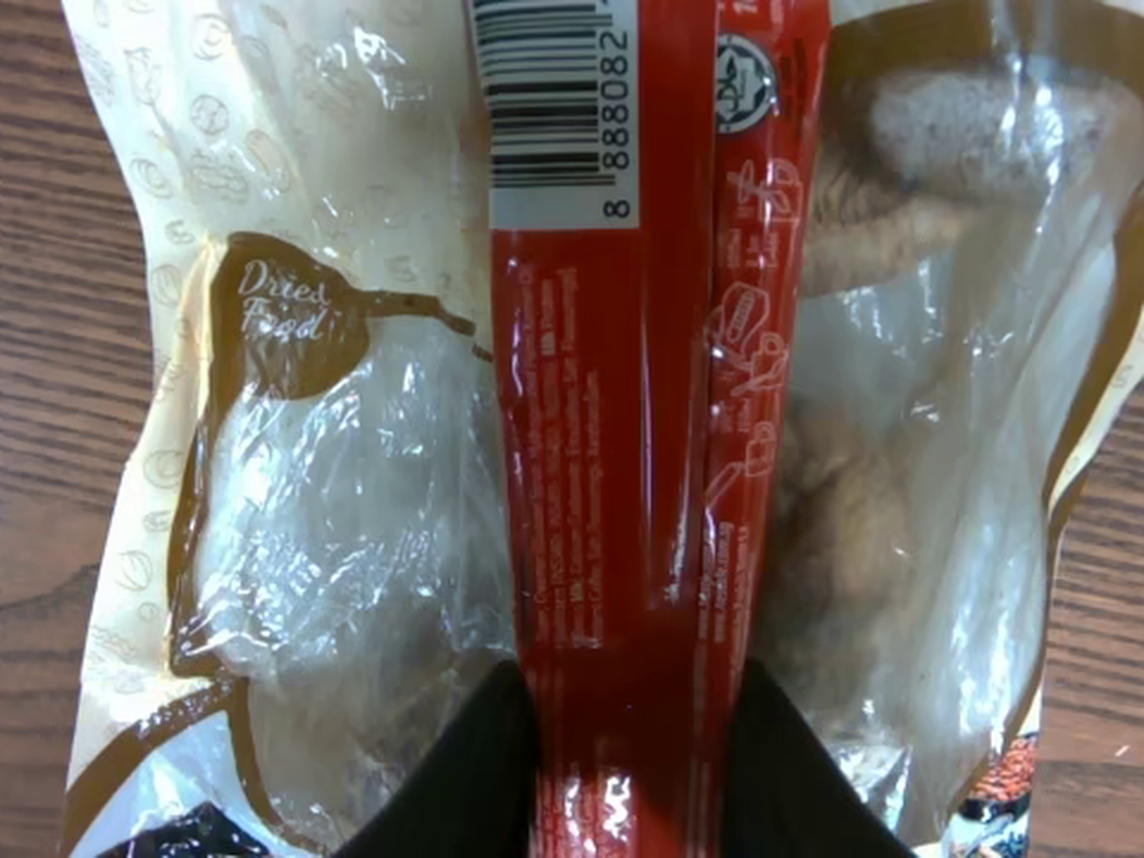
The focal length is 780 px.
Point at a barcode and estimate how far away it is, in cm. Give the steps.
Location: (556, 48)
Opposite edges: (489, 115), (637, 115)
Span in the image = 637 - 489 = 148 px
True span ~ 1.2 cm
Distance = focal length * true span / span in the image = 780 * 1.2 / 148 = 6.3 cm
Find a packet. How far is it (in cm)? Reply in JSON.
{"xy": [1045, 127], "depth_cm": 7.5}
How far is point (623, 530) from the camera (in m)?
0.071
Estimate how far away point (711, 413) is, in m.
0.069
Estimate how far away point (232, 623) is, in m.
0.101
